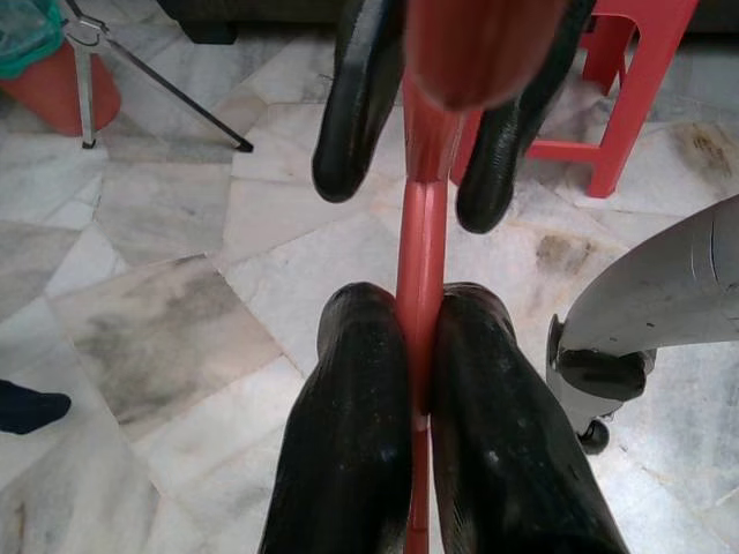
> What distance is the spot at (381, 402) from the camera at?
Roughly 62 mm.
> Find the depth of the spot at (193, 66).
Roughly 1210 mm.
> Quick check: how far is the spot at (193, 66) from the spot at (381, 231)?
Roughly 712 mm.
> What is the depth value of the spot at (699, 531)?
Roughly 695 mm.
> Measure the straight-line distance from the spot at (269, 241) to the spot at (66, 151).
Roughly 589 mm.
